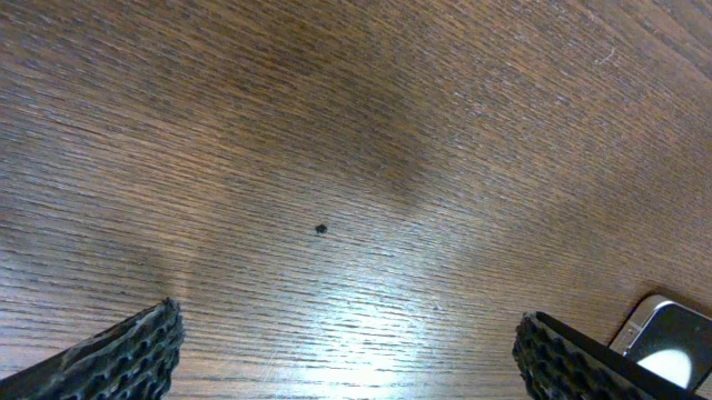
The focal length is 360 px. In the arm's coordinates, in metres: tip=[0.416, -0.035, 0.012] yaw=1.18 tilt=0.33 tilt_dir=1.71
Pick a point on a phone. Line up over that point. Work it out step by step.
Phone: at (663, 338)
Where the gripper would land: (333, 285)
Gap right in the image ~ 0.158 m
Gap up in the image ~ -0.050 m
Image right, in the arm's axes = (cos(yaw), sin(yaw)) = (cos(1.18), sin(1.18)) = (0.381, 0.925)
Image up, in the arm's axes = (-sin(yaw), cos(yaw)) = (-0.925, 0.381)
Move = gap right * image right + gap up * image up = 0.158 * (0.381, 0.925) + (-0.050) * (-0.925, 0.381) = (0.106, 0.127) m
New position = tip + move = (0.416, -0.035) + (0.106, 0.127) = (0.522, 0.092) m
Length of the move = sqrt(0.106**2 + 0.127**2) = 0.165 m
Lined up before moving (within 0.02 m)? 0.165 >= 0.02, so no
